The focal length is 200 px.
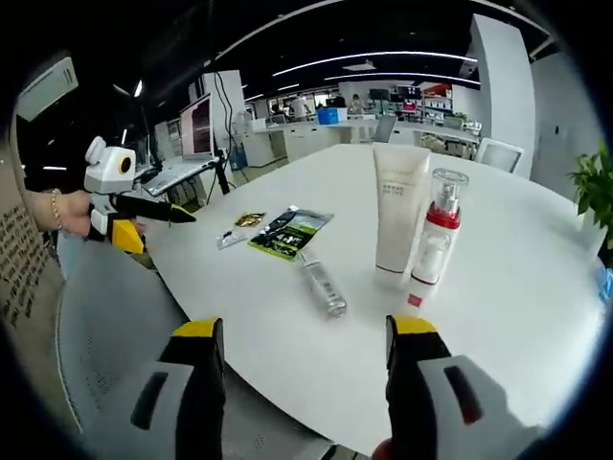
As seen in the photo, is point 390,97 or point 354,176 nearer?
point 354,176

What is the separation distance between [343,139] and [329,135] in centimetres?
32.7

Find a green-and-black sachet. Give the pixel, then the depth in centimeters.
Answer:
[288, 233], 40.3 centimeters

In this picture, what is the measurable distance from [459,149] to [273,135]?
3.69 m

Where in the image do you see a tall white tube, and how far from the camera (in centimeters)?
[397, 213], 19.8 centimeters

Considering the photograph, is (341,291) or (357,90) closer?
(341,291)

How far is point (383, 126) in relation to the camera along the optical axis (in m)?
1.87

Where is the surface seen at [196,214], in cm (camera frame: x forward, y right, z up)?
(58.0, -34.5, 4.9)

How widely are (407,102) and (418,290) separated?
534.0 centimetres

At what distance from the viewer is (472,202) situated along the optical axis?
15.80 inches

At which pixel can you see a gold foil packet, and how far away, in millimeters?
(251, 219), 480 millimeters

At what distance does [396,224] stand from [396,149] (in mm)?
80

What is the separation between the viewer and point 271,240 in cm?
39.3

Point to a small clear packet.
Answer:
(230, 239)

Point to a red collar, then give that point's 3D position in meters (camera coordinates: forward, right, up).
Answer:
(443,218), at (0.160, 0.135, 0.011)

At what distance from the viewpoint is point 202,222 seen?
514 millimetres

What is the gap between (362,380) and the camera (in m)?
0.16

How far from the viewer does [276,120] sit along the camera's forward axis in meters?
4.25

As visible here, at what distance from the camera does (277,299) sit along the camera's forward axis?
0.27 metres

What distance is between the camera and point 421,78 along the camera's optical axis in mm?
3751

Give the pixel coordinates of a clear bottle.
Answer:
(324, 284)

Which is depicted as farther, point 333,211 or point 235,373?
point 333,211

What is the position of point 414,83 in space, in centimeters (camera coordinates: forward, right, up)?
(397.5, 313.7, 416.6)
